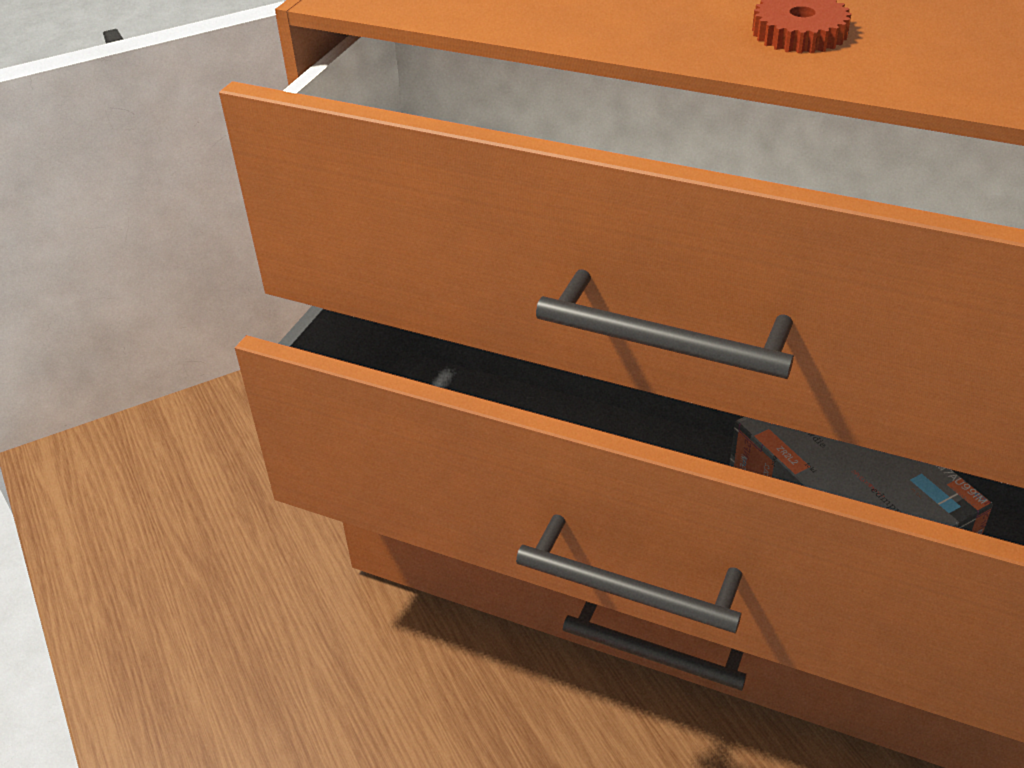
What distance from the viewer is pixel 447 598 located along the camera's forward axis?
2.737 ft

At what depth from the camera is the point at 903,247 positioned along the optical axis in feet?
1.55

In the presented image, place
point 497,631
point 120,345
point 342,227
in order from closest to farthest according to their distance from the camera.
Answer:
1. point 342,227
2. point 497,631
3. point 120,345

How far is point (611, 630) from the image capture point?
2.385 ft

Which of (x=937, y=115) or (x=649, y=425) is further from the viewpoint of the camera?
(x=649, y=425)

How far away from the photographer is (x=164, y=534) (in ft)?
2.97

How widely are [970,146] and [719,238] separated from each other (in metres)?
0.18

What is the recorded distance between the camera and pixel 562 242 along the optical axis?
1.783 feet

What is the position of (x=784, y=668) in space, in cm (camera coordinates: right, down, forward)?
(17.3, 18.1, 72.5)

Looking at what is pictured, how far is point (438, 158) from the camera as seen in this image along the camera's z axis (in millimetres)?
542

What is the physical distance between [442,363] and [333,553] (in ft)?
0.60

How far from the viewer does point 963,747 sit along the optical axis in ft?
2.30

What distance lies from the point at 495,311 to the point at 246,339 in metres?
0.15

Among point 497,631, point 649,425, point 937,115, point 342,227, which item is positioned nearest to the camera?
point 937,115

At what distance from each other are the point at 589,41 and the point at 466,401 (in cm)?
19.4

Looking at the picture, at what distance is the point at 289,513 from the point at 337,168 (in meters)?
0.41

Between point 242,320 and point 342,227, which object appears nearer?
point 342,227

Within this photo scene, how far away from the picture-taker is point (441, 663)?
2.644ft

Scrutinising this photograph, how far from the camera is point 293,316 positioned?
1044 millimetres

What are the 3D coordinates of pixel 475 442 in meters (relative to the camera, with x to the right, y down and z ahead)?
(-0.019, 0.031, 0.608)

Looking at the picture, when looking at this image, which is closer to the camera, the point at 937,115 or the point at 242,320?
the point at 937,115

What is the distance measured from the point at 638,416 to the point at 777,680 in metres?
0.19

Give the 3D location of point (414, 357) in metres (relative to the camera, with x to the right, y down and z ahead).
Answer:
(-0.070, -0.019, 0.823)
